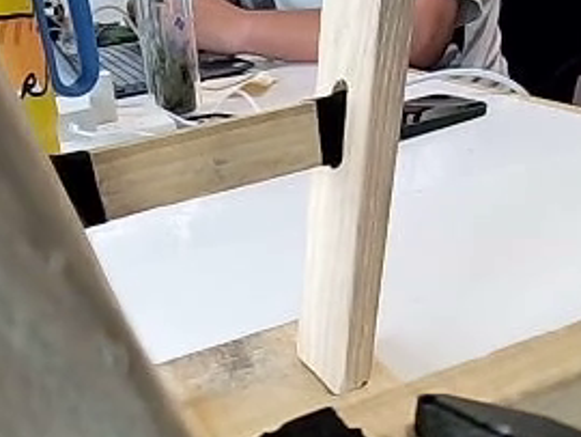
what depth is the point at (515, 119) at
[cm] 66.4
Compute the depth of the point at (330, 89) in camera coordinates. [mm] 246
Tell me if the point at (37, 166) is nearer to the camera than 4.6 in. Yes.
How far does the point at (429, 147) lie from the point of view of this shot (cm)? 61.4
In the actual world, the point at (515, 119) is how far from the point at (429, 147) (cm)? 10.1
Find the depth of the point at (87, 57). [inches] 24.7
